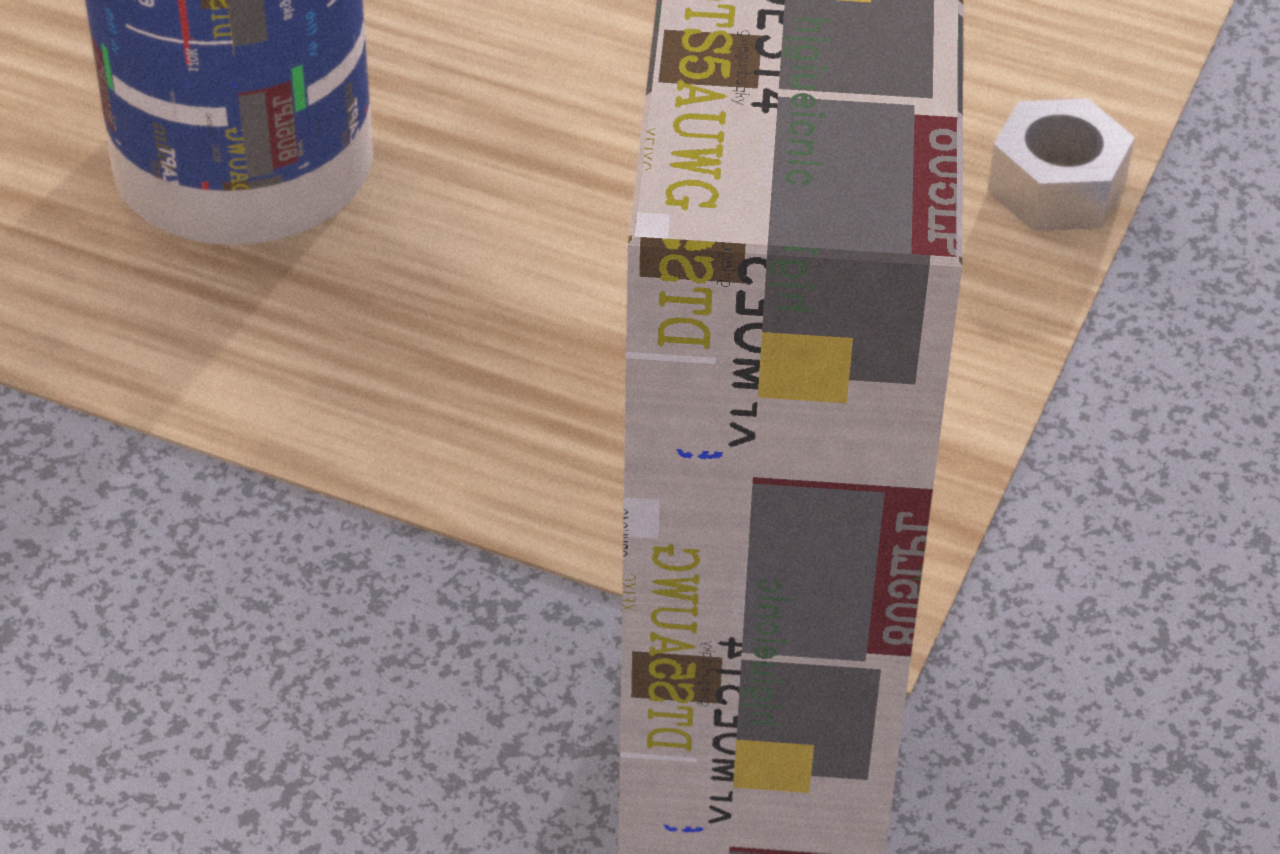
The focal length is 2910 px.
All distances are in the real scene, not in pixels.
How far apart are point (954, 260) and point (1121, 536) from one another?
214 mm

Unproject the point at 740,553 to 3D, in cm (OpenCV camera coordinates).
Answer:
(1.3, 1.7, 38.7)

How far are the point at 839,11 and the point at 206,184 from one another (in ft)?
0.78

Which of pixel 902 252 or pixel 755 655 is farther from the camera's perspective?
pixel 755 655

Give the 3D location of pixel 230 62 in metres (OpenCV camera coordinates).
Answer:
(-0.079, -0.071, 0.564)

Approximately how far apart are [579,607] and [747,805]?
11.3 centimetres

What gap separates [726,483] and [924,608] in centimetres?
16.6

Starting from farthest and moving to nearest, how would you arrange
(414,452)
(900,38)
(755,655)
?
(414,452) → (755,655) → (900,38)

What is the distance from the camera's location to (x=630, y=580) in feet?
1.29

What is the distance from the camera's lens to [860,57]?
0.37m

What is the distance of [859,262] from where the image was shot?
34.7cm

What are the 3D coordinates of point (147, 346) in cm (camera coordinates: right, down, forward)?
(-9.8, -1.6, 57.9)

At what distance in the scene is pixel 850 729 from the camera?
1.355 feet

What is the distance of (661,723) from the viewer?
41.6cm

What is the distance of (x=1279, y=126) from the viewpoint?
63.0cm

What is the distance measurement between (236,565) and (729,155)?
21.2 centimetres

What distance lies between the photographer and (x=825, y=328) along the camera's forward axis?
0.35 meters

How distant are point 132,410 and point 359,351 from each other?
46mm

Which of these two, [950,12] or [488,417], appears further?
[488,417]

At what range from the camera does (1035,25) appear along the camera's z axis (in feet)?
2.14

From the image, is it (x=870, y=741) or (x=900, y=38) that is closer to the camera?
(x=900, y=38)

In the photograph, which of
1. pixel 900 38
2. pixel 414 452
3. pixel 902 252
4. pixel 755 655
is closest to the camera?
pixel 902 252

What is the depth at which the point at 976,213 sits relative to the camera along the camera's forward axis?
0.61m
